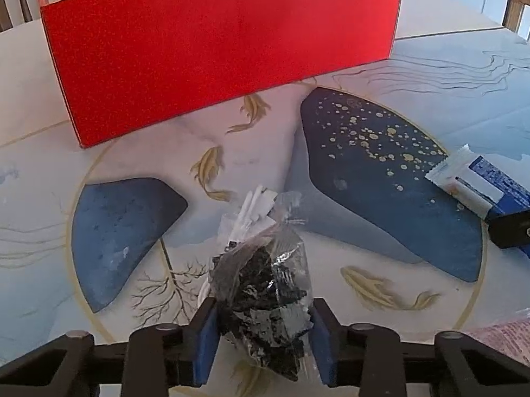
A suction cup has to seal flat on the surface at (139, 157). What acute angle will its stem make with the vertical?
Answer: about 0°
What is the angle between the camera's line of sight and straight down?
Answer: about 43°
